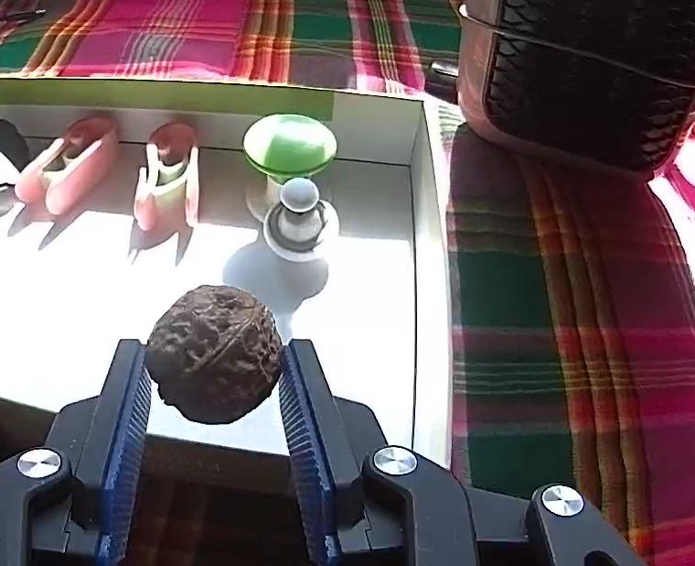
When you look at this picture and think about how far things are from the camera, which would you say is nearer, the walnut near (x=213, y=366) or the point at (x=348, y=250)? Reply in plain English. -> Measured from the camera, the closer of the walnut near (x=213, y=366) and the point at (x=348, y=250) is the walnut near (x=213, y=366).
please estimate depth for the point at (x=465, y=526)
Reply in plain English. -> The point at (x=465, y=526) has a depth from the camera of 7.3 centimetres.
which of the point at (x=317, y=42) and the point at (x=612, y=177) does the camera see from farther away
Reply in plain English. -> Of the point at (x=317, y=42) and the point at (x=612, y=177), the more distant from the viewpoint is the point at (x=317, y=42).
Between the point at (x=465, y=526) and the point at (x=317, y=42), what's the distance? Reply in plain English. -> Measured point to point, the point at (x=465, y=526) and the point at (x=317, y=42) are 29.7 centimetres apart.
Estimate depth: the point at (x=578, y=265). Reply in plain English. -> The distance from the camera to the point at (x=578, y=265) is 22.0 centimetres.
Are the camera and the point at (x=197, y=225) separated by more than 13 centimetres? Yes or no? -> Yes.
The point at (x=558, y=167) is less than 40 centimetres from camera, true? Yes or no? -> Yes.
